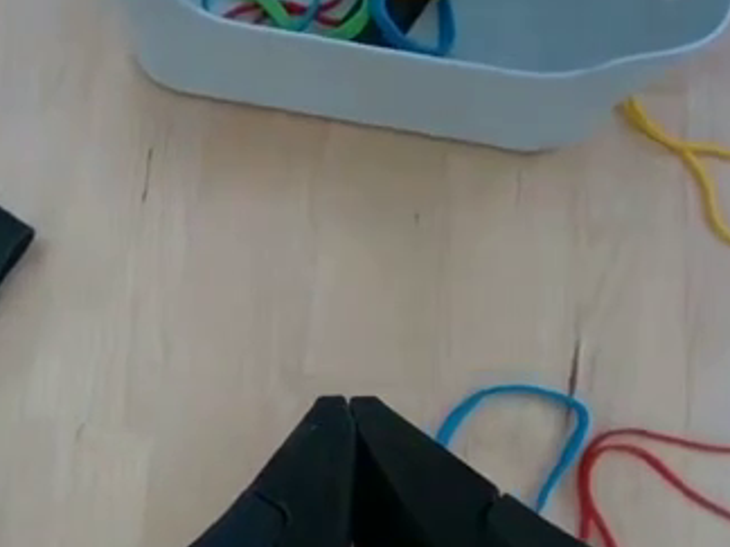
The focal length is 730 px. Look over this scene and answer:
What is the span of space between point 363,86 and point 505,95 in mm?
46

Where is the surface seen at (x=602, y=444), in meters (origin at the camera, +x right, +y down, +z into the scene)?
(0.081, 0.060, 0.266)

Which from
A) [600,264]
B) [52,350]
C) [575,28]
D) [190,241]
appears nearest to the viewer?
[52,350]

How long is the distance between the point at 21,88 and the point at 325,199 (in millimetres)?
122

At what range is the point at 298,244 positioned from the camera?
26.6 centimetres

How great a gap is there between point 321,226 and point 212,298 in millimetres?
48

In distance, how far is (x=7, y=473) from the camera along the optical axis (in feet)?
0.726

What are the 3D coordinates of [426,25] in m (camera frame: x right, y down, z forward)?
(0.023, -0.097, 0.297)

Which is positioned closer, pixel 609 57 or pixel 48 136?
pixel 48 136

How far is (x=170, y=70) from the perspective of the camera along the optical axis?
0.257 meters

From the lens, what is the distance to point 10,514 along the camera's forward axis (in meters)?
0.218

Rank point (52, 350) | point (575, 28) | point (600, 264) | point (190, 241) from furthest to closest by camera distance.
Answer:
point (575, 28), point (600, 264), point (190, 241), point (52, 350)

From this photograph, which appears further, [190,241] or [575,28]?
[575,28]

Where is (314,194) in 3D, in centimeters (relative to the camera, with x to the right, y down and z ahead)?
(-2.0, -2.9, 27.3)

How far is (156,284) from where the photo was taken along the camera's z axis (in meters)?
0.251

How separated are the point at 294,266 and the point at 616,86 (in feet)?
0.389

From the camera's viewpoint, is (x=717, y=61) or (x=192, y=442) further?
(x=717, y=61)

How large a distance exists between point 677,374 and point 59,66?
256 mm

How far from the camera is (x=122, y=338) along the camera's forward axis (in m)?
0.242

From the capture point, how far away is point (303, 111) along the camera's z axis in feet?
0.906

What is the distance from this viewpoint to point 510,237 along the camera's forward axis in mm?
283

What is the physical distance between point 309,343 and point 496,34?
147 mm

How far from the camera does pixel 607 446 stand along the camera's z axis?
10.45 inches
